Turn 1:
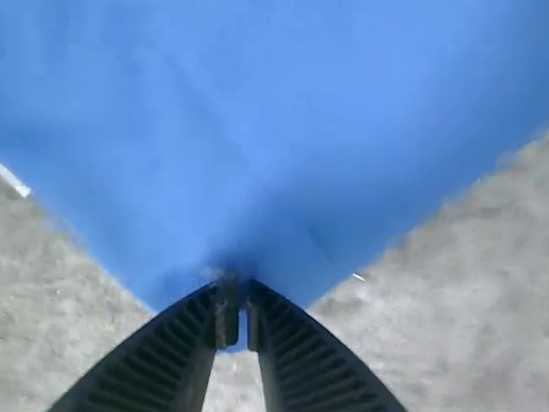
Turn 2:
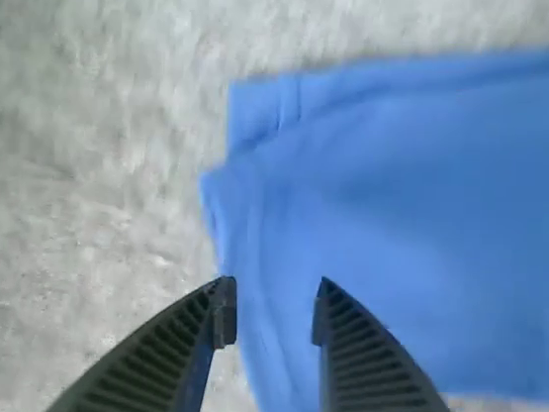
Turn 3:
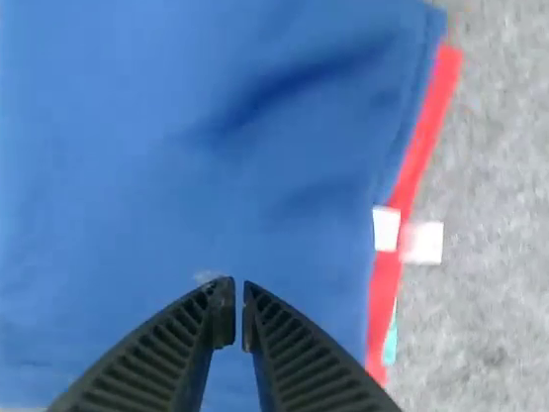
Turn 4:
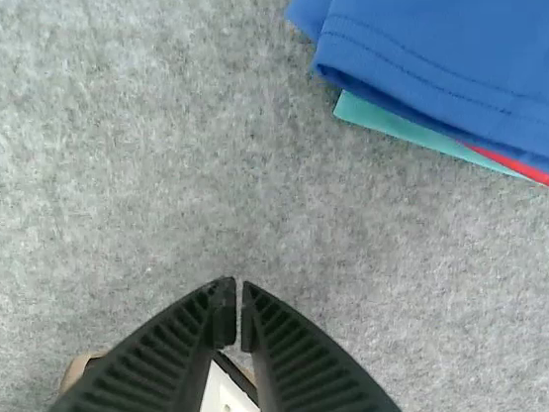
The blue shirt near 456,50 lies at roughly 15.9 centimeters from the camera.
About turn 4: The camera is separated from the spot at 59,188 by 21.8 centimeters.
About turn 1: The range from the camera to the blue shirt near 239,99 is 12.5 centimeters.
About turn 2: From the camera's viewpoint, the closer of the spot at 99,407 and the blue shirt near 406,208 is the spot at 99,407.
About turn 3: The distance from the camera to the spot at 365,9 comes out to 18.6 centimeters.
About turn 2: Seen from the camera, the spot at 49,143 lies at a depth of 18.1 centimeters.
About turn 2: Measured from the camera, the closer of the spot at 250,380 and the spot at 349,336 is the spot at 349,336.
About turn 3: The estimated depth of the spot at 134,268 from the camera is 18.7 centimeters.
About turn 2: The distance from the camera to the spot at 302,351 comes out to 21.7 centimeters.
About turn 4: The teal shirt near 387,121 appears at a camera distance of 20.4 centimeters.
